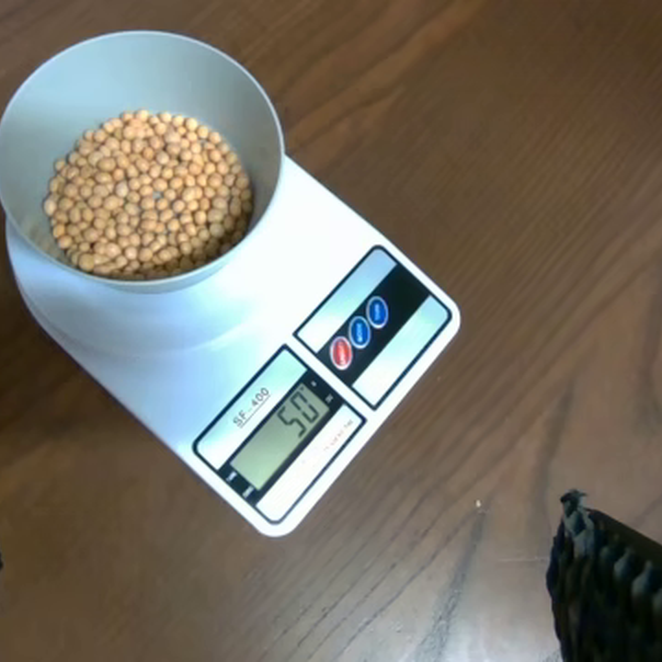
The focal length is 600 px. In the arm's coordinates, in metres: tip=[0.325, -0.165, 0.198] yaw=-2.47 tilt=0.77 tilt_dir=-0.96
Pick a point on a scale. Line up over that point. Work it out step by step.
Scale: pixel (263, 359)
Going straight down, the gripper lands at: (243, 528)
Gap right in the picture: about 0.007 m
Gap up in the picture: about 0.078 m
Picture right, in the arm's axes = (cos(yaw), sin(yaw)) = (cos(-2.47), sin(-2.47)) = (-0.783, -0.622)
Picture up, in the arm's axes = (-sin(yaw), cos(yaw)) = (0.622, -0.783)
Move = gap right * picture right + gap up * picture up = 0.007 * (-0.783, -0.622) + 0.078 * (0.622, -0.783) = (0.043, -0.065) m
New position = tip + move = (0.325, -0.165) + (0.043, -0.065) = (0.368, -0.230) m
Distance to move = sqrt(0.043^2 + (-0.065)^2) = 0.078 m
Already lined up (within 0.02 m)? 0.078 >= 0.02, so no
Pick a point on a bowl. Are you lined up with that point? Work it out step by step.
Bowl: pixel (157, 72)
Going straight down, the gripper lands at: (243, 528)
Gap right in the picture: about -0.048 m
Gap up in the picture: about 0.204 m
Picture right, in the arm's axes = (cos(yaw), sin(yaw)) = (cos(-2.47), sin(-2.47)) = (-0.783, -0.622)
Picture up, in the arm's axes = (-sin(yaw), cos(yaw)) = (0.622, -0.783)
Move = gap right * picture right + gap up * picture up = -0.048 * (-0.783, -0.622) + 0.204 * (0.622, -0.783) = (0.164, -0.130) m
New position = tip + move = (0.325, -0.165) + (0.164, -0.130) = (0.489, -0.295) m
Distance to move = sqrt(0.164^2 + (-0.130)^2) = 0.209 m
Lined up (within 0.02 m)? 0.209 >= 0.02, so no
